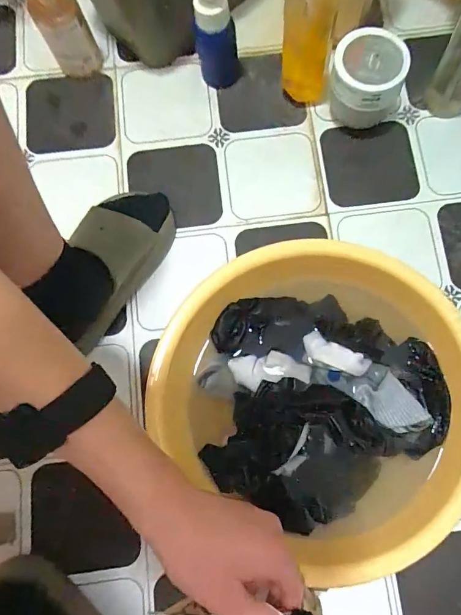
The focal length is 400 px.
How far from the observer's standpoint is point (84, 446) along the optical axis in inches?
9.97

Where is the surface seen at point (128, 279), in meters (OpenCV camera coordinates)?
(-0.136, -0.034, 0.570)

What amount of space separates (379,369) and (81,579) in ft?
1.466

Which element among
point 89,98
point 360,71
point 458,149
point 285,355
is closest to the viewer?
point 285,355

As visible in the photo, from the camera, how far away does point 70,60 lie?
0.690m

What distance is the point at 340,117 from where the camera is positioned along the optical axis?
0.617 metres

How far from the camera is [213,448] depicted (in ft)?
1.475

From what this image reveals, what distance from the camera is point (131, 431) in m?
0.280

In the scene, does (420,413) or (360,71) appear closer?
(420,413)

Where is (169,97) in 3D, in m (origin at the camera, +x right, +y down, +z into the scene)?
(-0.088, -0.319, 0.670)

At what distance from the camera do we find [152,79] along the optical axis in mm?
683

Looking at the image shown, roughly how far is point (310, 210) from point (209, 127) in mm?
206

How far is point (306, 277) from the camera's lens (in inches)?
18.87

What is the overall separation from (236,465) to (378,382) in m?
0.188

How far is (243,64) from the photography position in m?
0.700

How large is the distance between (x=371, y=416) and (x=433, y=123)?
0.489m

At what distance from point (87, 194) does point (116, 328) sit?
26.0 cm

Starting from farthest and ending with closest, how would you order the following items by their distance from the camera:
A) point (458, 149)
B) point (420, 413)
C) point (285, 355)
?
point (458, 149), point (285, 355), point (420, 413)

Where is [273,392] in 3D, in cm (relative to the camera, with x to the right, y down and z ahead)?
(5.2, 10.0, 45.6)

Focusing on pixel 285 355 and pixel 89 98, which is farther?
pixel 89 98

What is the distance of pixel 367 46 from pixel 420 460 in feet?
1.757

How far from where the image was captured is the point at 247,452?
44.3 centimetres

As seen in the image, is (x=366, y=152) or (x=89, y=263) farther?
(x=366, y=152)
